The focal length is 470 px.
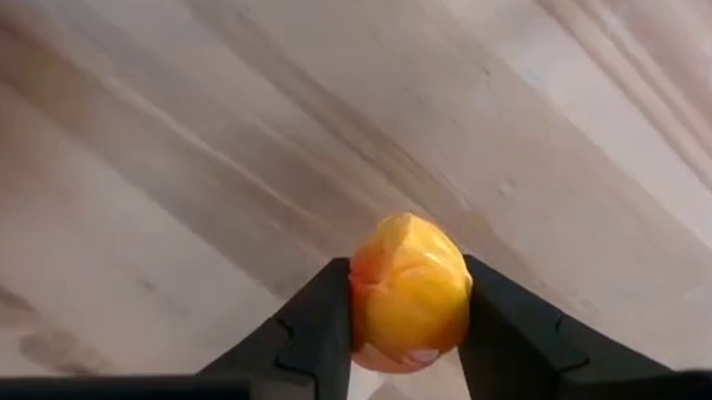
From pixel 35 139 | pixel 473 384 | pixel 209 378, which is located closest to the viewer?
pixel 209 378

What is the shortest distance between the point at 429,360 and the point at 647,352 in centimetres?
9.5

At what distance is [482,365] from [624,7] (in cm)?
10.9

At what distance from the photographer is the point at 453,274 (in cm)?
9.0

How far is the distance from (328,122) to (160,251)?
60mm

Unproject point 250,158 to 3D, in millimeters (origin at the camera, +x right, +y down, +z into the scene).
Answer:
(-29, -12, 132)

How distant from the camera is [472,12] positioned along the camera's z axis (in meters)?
0.128

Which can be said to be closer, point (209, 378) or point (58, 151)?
point (209, 378)

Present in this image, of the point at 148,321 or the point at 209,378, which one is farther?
the point at 148,321

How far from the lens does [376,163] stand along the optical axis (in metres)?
0.133

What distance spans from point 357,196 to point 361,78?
0.033 meters

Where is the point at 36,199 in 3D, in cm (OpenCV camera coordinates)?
(-8.8, 0.0, 13.1)

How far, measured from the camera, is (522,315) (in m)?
0.074

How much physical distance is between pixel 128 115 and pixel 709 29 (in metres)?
0.165

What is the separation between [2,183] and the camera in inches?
5.12

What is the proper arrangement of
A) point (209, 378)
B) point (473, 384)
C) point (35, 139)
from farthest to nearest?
point (35, 139) → point (473, 384) → point (209, 378)

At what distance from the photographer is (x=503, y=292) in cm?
8.4

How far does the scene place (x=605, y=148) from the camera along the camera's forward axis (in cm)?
13.5

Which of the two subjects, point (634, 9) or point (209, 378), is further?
point (634, 9)

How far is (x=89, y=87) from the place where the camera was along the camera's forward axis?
5.01 inches

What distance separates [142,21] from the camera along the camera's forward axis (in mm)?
125

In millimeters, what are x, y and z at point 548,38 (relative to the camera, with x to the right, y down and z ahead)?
(54, -45, 130)

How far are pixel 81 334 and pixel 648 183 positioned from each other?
17.2cm
